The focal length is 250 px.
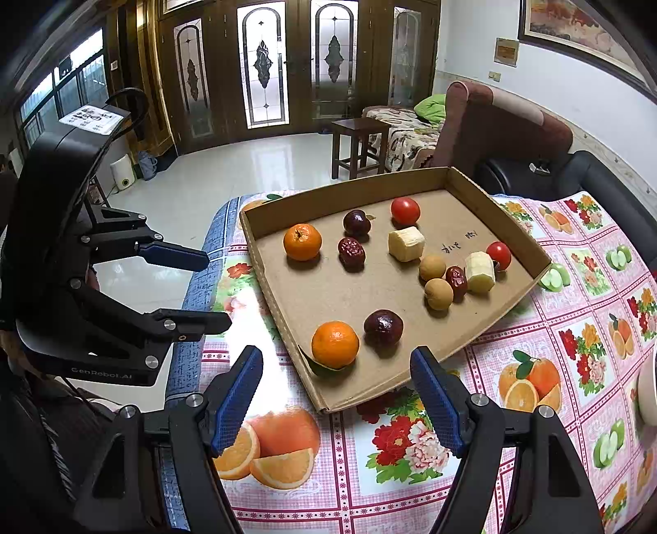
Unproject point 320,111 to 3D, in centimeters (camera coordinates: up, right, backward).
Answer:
(203.6, -18.4, -251.8)

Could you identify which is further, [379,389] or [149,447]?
[379,389]

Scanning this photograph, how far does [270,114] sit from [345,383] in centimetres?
313.6

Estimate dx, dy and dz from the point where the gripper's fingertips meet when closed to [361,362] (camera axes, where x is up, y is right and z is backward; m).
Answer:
(-0.026, 0.019, -0.059)

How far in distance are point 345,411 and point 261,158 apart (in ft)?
8.51

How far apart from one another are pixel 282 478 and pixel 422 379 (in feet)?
0.40

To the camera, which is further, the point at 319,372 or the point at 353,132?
the point at 353,132

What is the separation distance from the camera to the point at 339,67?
2065mm

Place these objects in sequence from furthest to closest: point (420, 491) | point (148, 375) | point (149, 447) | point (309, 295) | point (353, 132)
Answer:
1. point (353, 132)
2. point (309, 295)
3. point (420, 491)
4. point (148, 375)
5. point (149, 447)

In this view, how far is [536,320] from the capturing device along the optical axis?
0.21 meters

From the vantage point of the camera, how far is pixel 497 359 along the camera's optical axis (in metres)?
0.19

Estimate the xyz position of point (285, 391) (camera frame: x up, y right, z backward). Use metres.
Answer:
(-0.081, -0.037, -0.174)

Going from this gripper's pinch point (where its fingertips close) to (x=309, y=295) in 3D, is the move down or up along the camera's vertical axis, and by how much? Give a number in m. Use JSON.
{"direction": "up", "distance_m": 0.025}

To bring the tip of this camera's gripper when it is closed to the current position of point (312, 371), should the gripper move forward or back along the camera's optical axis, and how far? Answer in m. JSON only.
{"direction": "forward", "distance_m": 0.054}

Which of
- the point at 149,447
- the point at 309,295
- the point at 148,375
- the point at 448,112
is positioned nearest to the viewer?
the point at 149,447

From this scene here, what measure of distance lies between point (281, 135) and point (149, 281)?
7.645 feet

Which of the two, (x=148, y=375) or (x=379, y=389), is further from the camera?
(x=379, y=389)

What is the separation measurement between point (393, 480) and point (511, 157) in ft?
5.36

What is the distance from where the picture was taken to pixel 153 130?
1852mm

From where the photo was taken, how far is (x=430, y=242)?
26.9 centimetres

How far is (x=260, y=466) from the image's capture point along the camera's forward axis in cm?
13.3

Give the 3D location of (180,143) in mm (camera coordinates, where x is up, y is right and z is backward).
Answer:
(1738, -1945, -2365)

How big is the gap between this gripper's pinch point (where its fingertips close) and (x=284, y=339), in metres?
0.05

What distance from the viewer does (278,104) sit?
7.695ft

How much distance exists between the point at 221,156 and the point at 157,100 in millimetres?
1177

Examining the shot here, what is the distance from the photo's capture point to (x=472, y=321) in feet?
0.69

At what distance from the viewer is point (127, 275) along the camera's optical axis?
1287mm
